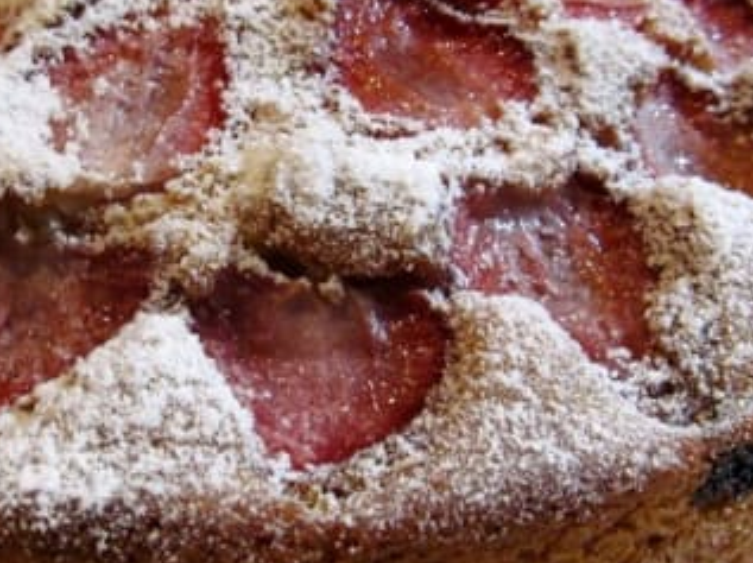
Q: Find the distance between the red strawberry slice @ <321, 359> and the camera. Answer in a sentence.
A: The distance between the lens and the red strawberry slice @ <321, 359> is 34.0 cm.
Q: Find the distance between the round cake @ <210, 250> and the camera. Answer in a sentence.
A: The distance between the lens and the round cake @ <210, 250> is 34.5 cm.
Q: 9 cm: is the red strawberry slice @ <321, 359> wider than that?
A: no
